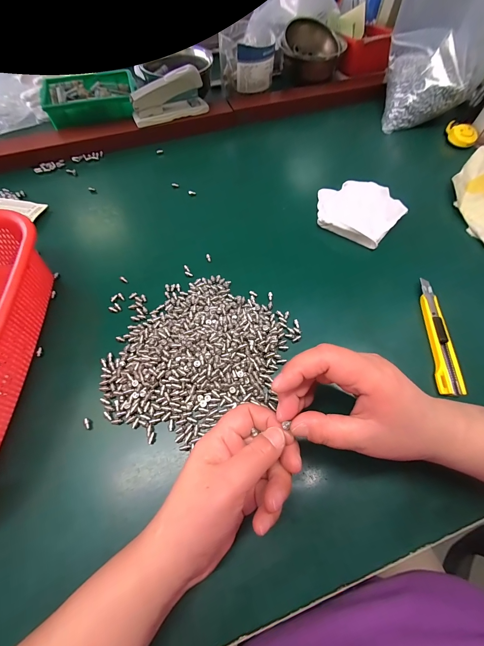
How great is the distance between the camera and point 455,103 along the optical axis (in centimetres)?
45.2

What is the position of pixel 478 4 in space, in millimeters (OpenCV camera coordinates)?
(335, -451, 377)

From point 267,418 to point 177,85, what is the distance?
0.508 metres

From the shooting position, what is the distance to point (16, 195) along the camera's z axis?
15.30 inches

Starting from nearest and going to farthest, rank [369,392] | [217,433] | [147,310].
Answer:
1. [369,392]
2. [217,433]
3. [147,310]

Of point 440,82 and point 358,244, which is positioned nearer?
point 358,244

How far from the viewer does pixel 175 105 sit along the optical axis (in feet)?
1.471

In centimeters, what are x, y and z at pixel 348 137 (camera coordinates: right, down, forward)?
(21.9, -38.2, 54.8)

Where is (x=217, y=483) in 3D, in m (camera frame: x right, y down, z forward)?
(-0.015, 0.099, 0.164)

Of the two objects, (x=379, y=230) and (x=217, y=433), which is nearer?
(x=217, y=433)

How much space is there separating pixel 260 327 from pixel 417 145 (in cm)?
52.9

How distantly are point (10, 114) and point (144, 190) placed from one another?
0.312 meters

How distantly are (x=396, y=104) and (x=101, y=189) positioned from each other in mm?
527

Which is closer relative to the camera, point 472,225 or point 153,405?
point 153,405

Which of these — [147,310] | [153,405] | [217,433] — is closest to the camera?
[217,433]

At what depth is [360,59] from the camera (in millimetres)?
510

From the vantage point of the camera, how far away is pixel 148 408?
9.86 inches

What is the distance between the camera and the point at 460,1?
1.271 feet

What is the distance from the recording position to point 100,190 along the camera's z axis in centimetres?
40.6

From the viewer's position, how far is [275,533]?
0.677 ft

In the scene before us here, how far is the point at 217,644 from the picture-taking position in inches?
7.13

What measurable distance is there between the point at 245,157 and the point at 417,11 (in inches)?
13.47

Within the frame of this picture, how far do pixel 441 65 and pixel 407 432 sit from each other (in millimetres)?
596
